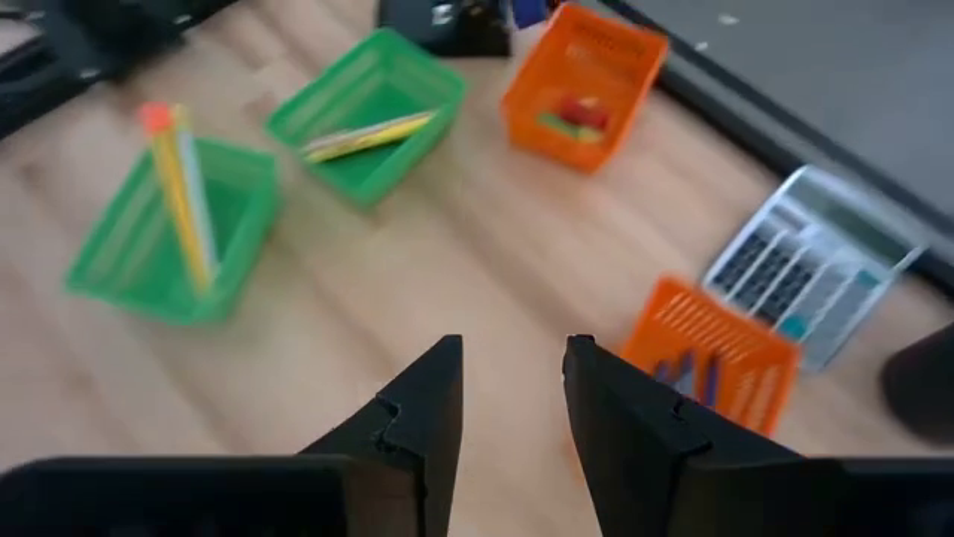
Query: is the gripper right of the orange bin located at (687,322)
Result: No
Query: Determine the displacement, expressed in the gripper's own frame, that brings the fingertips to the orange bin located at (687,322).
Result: 6.5 in to the right, 4.8 in down, 10.2 in forward
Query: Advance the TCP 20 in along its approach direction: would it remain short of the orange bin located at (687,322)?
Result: No
